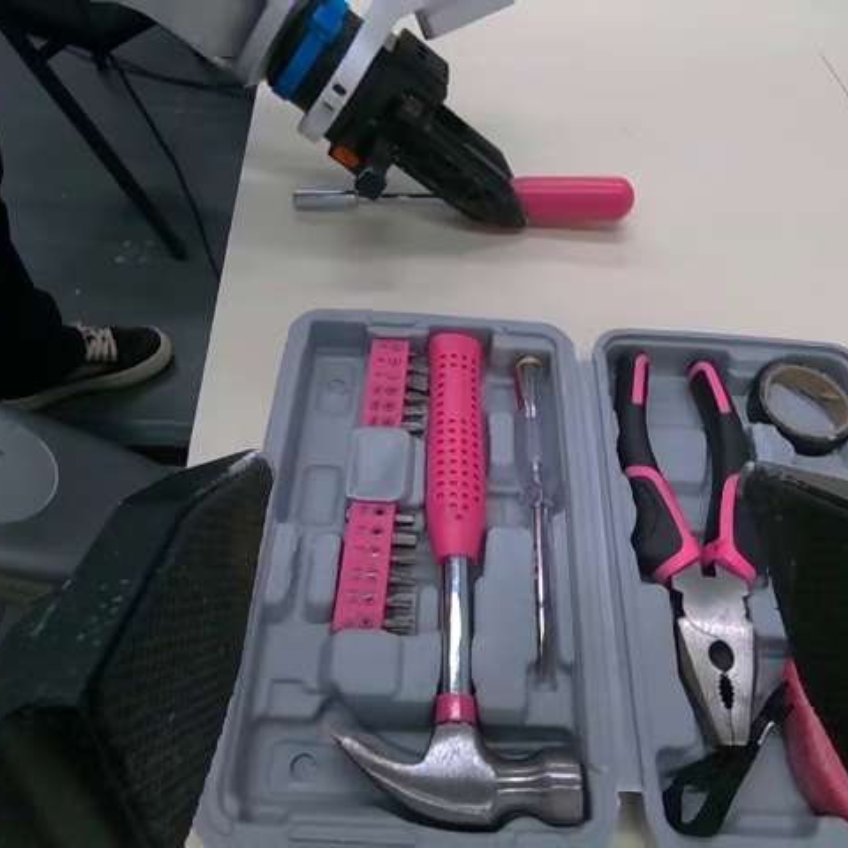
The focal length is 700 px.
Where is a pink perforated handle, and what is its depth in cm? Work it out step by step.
Position in the image: (454, 433)
Edge pixels: (428, 446), (483, 446)
Size in pixels = 483 - 428 = 55 px
Physical size ≈ 2.1 cm
Depth = focal length · physical size / size in pixels = 700 · 2.1 / 55 = 26.7 cm
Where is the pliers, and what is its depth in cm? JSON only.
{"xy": [711, 575], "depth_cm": 24.2}
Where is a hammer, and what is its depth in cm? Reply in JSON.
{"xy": [460, 785], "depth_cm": 19.4}
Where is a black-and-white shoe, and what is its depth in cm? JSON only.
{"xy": [126, 357], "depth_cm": 110.2}
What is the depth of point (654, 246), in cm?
36.0
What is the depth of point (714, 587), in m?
0.235
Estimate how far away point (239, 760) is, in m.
0.197
